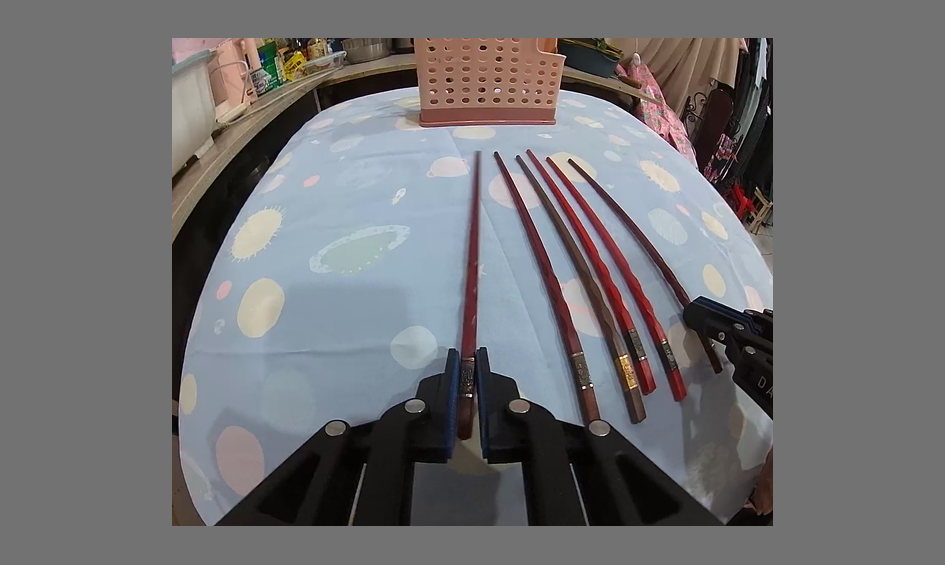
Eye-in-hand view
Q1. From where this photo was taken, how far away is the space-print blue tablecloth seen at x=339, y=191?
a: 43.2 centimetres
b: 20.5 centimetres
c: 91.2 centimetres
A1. b

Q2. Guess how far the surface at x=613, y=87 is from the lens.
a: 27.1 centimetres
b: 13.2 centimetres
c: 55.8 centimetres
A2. c

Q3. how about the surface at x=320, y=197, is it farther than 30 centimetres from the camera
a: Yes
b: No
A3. b

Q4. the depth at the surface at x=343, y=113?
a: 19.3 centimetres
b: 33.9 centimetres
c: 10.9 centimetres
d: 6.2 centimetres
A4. b

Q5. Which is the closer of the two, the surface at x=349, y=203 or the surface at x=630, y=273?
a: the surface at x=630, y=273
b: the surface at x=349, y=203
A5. a

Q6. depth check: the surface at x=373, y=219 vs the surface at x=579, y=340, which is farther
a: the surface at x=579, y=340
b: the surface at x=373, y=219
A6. b

